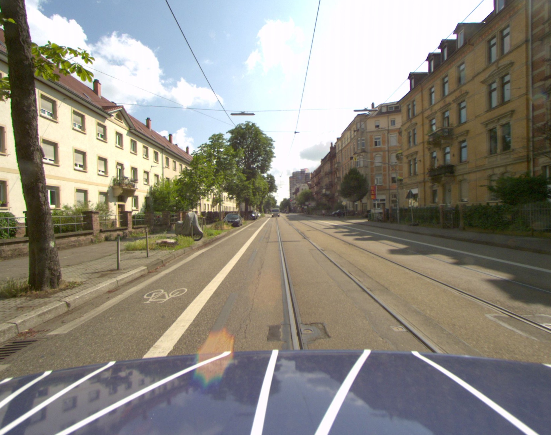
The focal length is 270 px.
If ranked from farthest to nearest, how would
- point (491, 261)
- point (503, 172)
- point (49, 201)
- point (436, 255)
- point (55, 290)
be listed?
1. point (503, 172)
2. point (49, 201)
3. point (436, 255)
4. point (491, 261)
5. point (55, 290)

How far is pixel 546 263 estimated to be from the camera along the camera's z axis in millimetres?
7796

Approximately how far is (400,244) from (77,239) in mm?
14328

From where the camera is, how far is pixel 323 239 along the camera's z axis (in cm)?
1459

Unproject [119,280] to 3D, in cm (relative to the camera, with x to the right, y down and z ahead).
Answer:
(-384, 155, 671)

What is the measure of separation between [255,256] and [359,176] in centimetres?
4229

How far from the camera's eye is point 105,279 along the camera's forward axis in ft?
23.0

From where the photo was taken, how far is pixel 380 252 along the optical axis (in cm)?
1004

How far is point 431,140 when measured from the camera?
1106 inches

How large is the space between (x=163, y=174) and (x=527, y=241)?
33137mm

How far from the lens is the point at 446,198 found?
27926 millimetres

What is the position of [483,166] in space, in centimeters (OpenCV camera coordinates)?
(1697, -419, 2225)

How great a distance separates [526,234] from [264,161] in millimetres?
35380

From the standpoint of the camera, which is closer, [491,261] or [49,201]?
[491,261]

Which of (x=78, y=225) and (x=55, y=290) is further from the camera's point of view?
(x=78, y=225)

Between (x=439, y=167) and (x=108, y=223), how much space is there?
92.6 feet

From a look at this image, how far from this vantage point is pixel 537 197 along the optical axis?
1441 centimetres

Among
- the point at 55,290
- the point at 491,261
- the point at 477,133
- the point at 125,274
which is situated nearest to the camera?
the point at 55,290

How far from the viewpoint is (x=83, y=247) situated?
40.3 ft

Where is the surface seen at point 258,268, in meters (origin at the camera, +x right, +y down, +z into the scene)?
(-0.53, 1.50, 7.95)

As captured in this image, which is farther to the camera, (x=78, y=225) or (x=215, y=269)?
(x=78, y=225)

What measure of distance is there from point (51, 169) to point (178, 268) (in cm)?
1572

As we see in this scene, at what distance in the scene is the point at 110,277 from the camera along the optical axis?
23.4 feet
